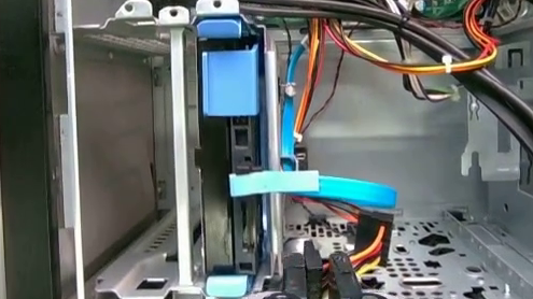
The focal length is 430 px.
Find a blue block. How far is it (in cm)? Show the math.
Pixel: (230, 71)
Endpoints: (230, 51), (230, 116)
Span in the image = 116 - 51 = 65 px
Real span ≈ 2.6 cm
Depth = focal length × real span / span in the image = 430 × 2.6 / 65 = 17.2 cm
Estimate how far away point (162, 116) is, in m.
0.327
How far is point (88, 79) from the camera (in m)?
0.224
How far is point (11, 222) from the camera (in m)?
0.159
